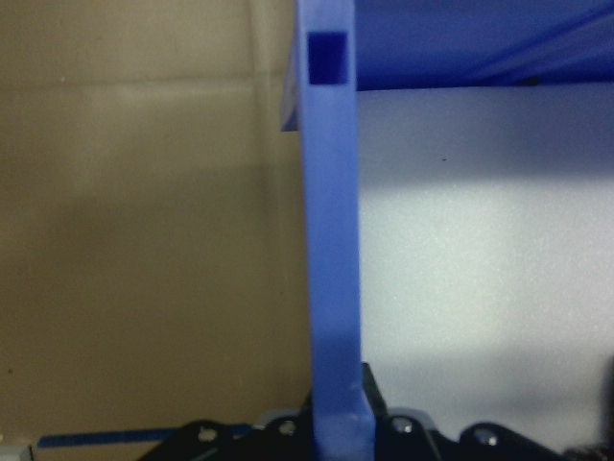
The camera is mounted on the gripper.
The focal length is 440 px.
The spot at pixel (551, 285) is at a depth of 23.5cm.
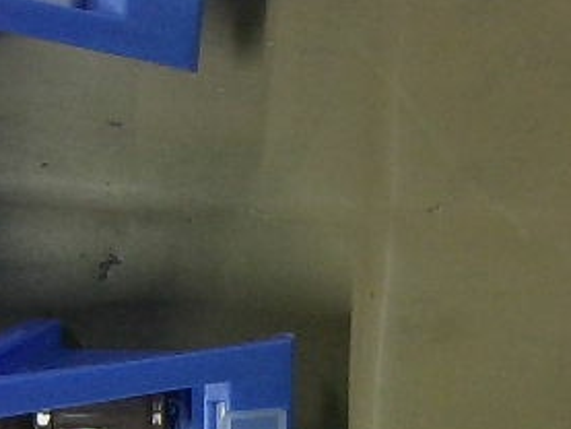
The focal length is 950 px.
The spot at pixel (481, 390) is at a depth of 41.3cm.
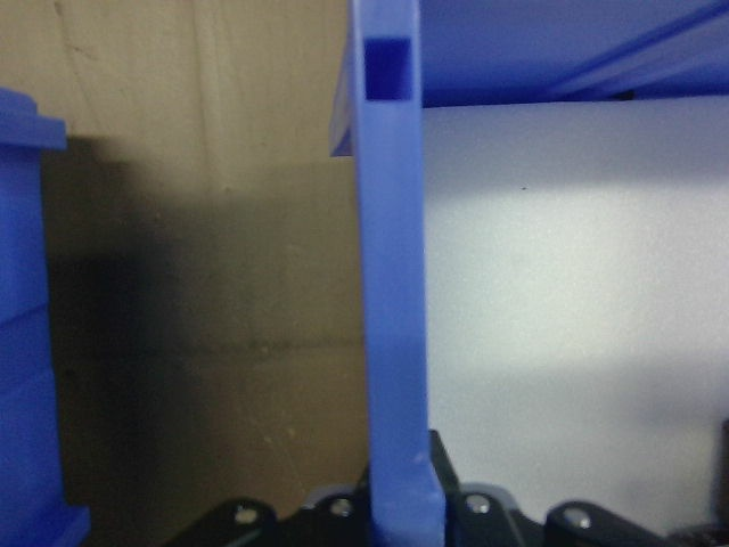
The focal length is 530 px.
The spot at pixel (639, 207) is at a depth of 22.3cm.
